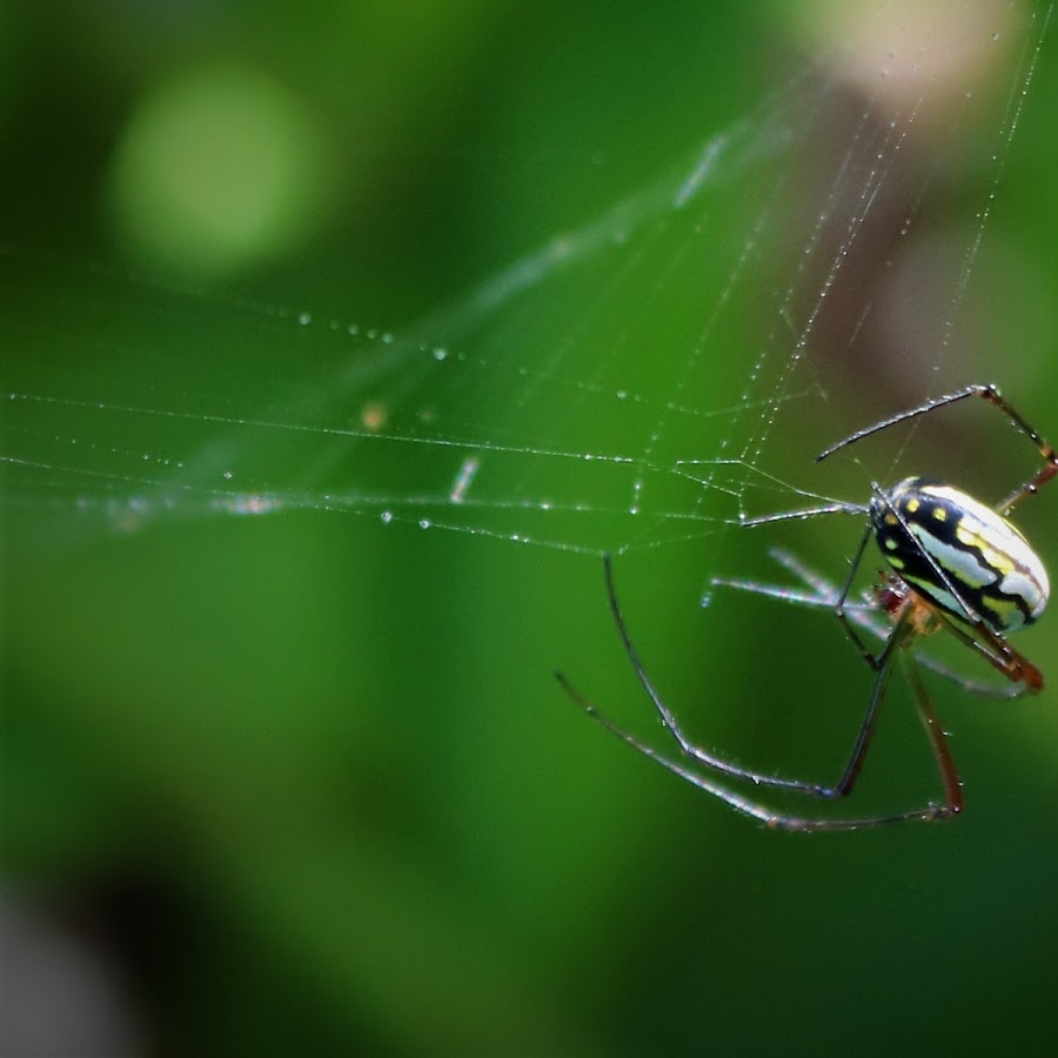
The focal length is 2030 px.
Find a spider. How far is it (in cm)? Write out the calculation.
Position in the image: (912, 605)
Edge pixels: (714, 796), (1057, 457)
Apparent span = sqrt((1057 - 714)^2 + (796 - 457)^2) = 482 px
True span ≈ 1.7 cm
Distance from the camera = focal length * true span / apparent span = 2030 * 1.7 / 482 = 7.2 cm
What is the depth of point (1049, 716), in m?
0.084
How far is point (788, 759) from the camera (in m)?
0.086
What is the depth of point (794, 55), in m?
0.083
